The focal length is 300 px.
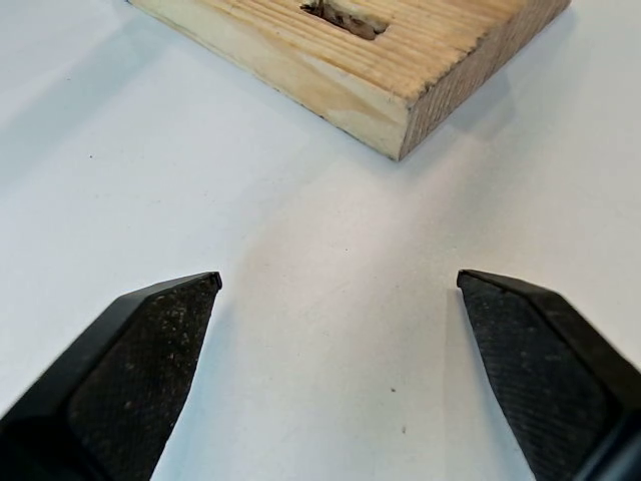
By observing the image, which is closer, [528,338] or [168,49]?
[528,338]

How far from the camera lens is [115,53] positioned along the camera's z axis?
0.179 meters

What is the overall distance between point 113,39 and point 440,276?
0.781 feet

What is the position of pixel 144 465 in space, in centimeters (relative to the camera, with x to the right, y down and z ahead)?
(-3.8, 4.2, 6.3)

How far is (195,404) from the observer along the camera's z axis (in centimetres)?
9.3

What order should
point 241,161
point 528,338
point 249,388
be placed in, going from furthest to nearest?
point 241,161 > point 249,388 > point 528,338

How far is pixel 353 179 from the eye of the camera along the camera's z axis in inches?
4.99

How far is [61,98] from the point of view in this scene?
0.539ft

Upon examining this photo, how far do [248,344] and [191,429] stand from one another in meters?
0.028

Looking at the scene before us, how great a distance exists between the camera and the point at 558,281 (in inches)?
4.01

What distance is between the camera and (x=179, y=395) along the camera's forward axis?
75 mm

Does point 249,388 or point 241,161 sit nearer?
point 249,388

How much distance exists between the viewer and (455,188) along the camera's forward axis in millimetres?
121

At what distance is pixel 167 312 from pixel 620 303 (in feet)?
0.444

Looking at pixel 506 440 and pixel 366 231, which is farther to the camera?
pixel 366 231

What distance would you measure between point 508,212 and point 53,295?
0.570 ft

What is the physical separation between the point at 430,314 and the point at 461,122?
3.54 inches

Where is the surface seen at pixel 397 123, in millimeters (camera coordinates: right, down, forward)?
(25, -50, 113)

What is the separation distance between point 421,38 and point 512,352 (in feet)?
0.378

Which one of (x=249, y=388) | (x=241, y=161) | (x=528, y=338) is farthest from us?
(x=241, y=161)

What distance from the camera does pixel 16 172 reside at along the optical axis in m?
0.143

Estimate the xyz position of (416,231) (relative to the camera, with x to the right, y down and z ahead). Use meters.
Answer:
(0.033, -0.010, 0.114)

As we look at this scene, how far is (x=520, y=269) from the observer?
0.344 feet
